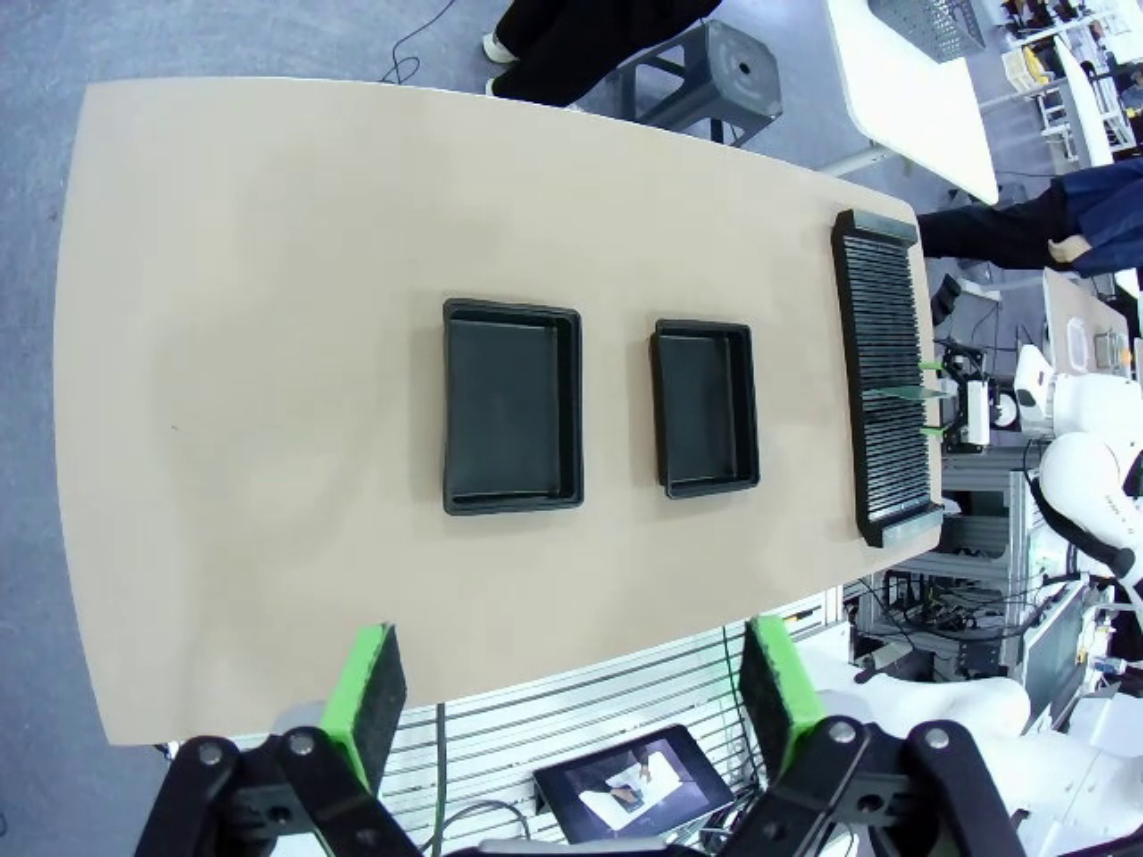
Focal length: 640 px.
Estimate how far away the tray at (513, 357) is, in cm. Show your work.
Actual span ≈ 12.7 cm
Opposite edges: (447, 407), (581, 407)
Apparent span = 581 - 447 = 134 px
Distance = focal length × actual span / apparent span = 640 × 12.7 / 134 = 60.7 cm
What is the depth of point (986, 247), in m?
1.95
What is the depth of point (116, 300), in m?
0.43
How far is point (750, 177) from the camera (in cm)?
77.0
